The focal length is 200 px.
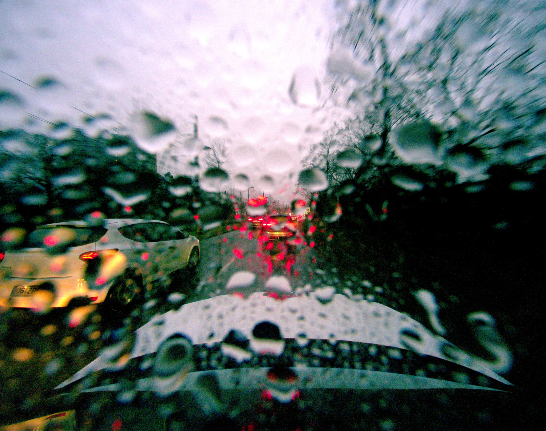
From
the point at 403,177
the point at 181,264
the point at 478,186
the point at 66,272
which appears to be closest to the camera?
the point at 66,272

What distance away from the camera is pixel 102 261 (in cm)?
295

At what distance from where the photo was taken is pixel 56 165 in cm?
2144

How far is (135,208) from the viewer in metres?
43.9

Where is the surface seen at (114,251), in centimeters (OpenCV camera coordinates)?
(-252, 57, 317)

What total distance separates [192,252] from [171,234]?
842 mm

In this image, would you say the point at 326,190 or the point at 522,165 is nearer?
the point at 522,165

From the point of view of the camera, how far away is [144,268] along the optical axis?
3.79m

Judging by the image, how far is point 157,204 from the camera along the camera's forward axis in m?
9.92

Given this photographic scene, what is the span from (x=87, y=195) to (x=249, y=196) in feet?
89.4

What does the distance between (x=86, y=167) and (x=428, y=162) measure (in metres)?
34.1

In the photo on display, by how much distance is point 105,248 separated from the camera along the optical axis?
3056 mm

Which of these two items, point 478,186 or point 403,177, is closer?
point 478,186

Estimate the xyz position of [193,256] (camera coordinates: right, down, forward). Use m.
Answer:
(-2.36, 1.18, 5.79)

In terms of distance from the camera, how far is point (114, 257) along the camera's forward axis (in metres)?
3.17

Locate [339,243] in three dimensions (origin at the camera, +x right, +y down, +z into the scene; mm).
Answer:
(2664, 1244, 8705)

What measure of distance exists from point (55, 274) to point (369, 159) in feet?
26.5

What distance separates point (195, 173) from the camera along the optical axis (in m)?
14.4

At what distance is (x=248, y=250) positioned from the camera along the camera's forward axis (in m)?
9.94

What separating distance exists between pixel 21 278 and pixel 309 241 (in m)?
10.1

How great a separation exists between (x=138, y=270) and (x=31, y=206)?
36342 millimetres

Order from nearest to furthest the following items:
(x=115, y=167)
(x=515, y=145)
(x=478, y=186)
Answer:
(x=478, y=186) → (x=515, y=145) → (x=115, y=167)

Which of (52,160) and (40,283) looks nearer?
(40,283)
